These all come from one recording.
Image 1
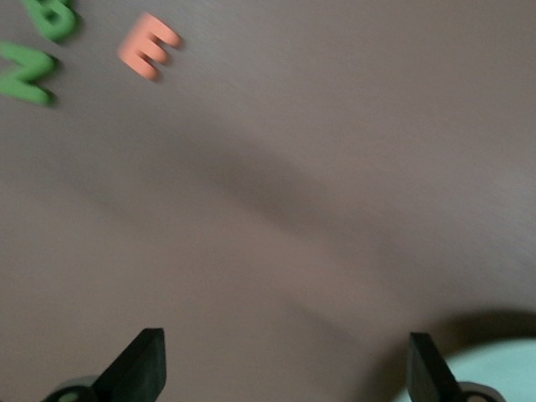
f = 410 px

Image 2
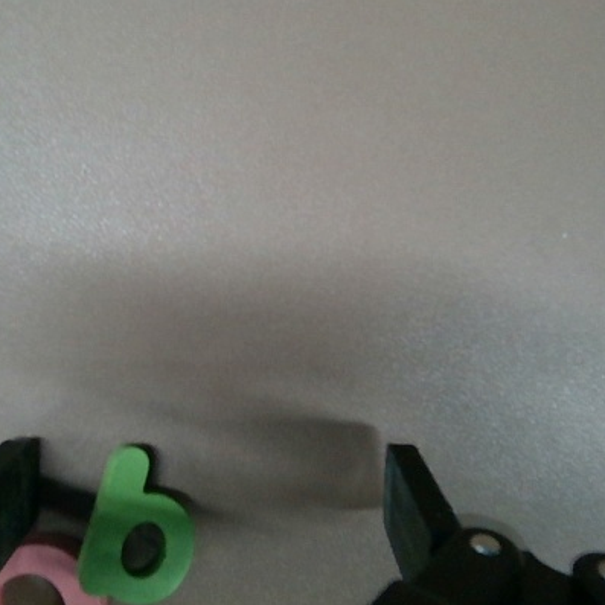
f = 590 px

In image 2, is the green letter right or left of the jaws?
left
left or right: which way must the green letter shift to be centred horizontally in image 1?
right
